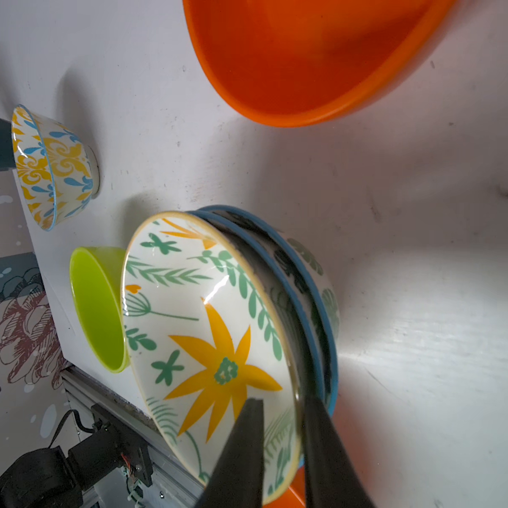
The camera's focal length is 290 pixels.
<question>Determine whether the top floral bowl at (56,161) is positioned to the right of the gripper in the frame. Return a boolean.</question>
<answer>False</answer>
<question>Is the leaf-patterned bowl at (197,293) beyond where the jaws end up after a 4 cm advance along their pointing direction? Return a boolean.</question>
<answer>True</answer>
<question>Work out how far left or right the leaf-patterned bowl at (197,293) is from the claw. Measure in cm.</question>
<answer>Left 5.2 cm</answer>
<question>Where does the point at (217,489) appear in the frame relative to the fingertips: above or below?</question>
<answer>Below</answer>
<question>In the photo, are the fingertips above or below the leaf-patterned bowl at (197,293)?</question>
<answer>Below</answer>
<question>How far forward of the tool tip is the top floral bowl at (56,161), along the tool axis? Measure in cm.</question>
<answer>About 21.5 cm</answer>
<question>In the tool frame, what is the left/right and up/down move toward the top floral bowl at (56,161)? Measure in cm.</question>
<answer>Left 21.8 cm, up 3.8 cm</answer>
